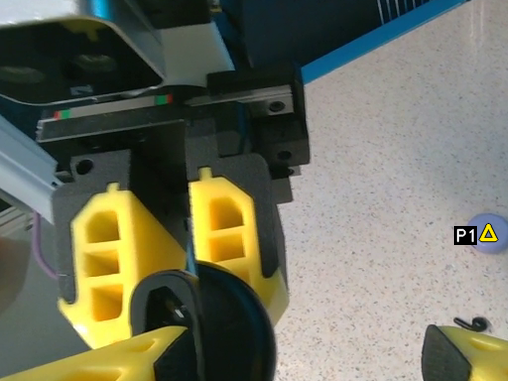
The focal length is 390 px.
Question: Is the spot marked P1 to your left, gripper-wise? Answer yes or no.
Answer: no

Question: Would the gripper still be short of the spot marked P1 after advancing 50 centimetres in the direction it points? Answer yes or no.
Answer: no

